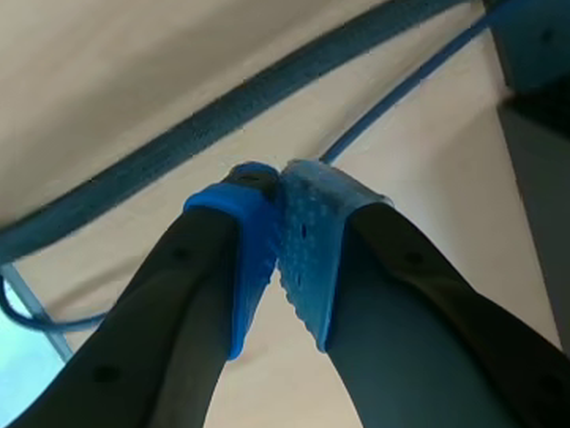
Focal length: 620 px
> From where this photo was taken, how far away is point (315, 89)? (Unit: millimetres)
269 millimetres
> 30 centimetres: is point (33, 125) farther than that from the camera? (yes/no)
no
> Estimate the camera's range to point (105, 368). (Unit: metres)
0.070 metres
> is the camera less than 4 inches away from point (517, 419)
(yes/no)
yes
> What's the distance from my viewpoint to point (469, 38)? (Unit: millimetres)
269 millimetres
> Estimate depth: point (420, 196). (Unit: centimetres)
30.6 centimetres
